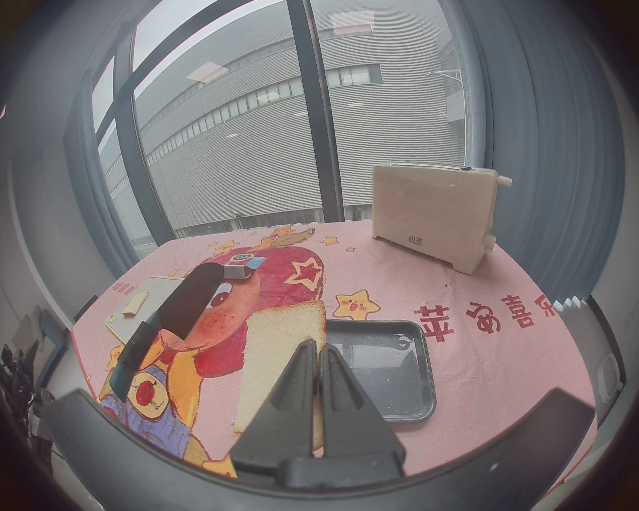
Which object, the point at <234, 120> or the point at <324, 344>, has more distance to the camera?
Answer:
The point at <234, 120>.
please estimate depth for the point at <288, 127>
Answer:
71.7 cm.
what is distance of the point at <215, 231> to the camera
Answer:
117.6 cm.
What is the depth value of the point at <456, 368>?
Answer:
13.3 cm.
